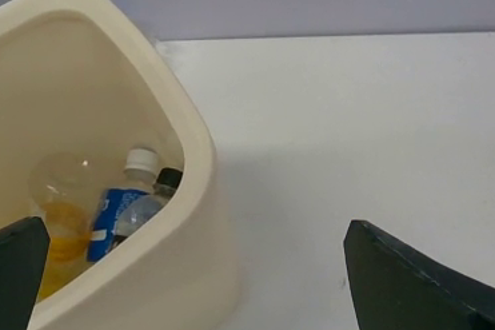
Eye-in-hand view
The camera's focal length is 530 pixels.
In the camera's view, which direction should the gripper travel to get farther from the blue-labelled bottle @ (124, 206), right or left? right
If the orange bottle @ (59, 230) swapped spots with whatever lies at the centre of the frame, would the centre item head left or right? left
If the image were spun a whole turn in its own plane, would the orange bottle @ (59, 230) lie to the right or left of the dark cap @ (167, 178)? left
